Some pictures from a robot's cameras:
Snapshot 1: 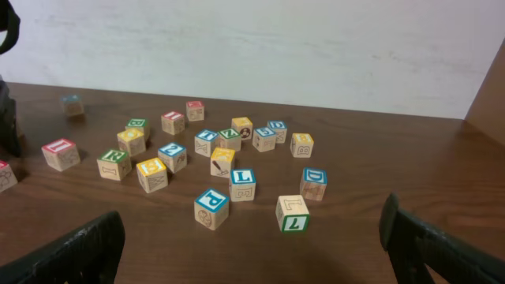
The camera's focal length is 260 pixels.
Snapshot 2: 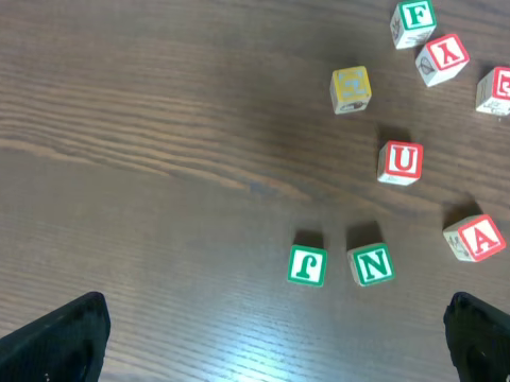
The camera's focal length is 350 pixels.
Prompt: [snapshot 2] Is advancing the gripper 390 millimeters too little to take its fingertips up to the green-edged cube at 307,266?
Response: nope

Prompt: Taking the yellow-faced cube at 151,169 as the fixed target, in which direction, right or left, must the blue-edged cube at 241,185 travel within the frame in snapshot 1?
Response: left

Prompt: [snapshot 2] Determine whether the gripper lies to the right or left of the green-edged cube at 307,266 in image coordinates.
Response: left

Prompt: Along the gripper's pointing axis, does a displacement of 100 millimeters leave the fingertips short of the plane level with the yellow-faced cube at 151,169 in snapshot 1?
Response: yep

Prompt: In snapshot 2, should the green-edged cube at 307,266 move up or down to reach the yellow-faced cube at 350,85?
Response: up

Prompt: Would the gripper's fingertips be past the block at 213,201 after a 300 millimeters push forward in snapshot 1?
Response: yep

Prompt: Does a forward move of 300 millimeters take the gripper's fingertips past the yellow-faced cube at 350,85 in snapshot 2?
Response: yep

